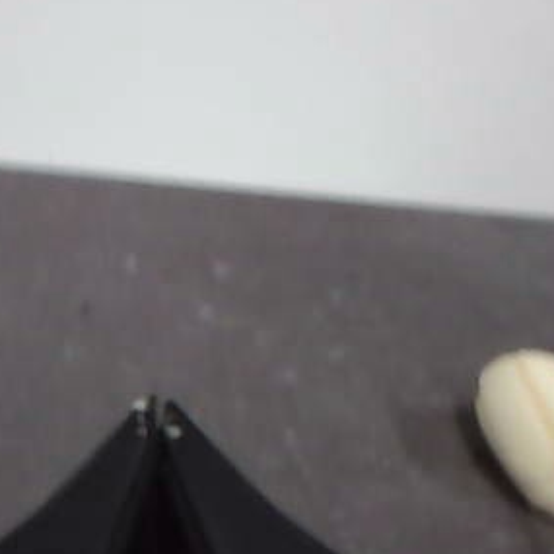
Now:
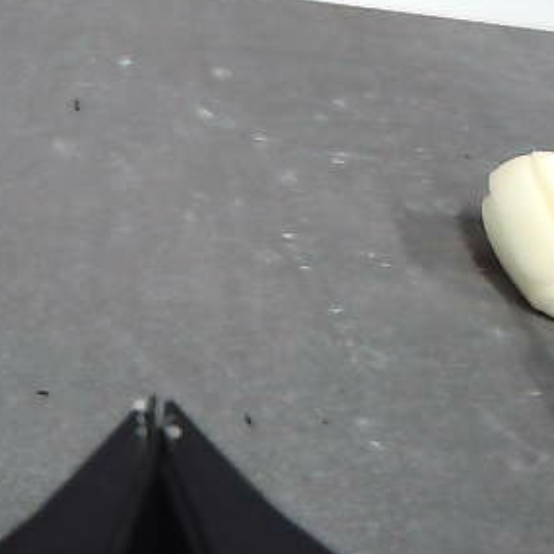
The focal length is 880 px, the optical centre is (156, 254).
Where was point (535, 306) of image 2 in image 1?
[533, 505]
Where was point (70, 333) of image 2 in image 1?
hidden
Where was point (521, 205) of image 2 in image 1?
[511, 405]
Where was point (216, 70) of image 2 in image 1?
[217, 270]
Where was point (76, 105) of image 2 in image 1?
[85, 310]
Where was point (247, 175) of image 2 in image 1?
[248, 376]
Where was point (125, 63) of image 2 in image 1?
[131, 265]
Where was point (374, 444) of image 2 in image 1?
out of view
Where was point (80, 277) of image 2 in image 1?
hidden
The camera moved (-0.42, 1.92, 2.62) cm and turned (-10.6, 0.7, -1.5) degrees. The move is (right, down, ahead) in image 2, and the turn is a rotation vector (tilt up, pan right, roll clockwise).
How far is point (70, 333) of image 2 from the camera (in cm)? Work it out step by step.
In image 1: hidden, so can't triangulate
Estimated depth ~ 33.5 cm
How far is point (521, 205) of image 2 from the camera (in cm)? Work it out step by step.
In image 1: (511, 405)
Lens distortion: small
With the camera's turn undone = (511, 405) rotated by (10.6, -0.7, 1.5) degrees = (491, 249)
Parallax in y = 249 - 205 = 44 px
Pixels from centre = 249 - 254 = -5 px
Depth = (focal length * move down - pixels from centre * move ahead) / parallax = (880 * 1.92 - (-5) * 2.62) / 44 = (1689.6 - (-13.1)) / 44 = 1702.7 / 44 = 38.7 cm
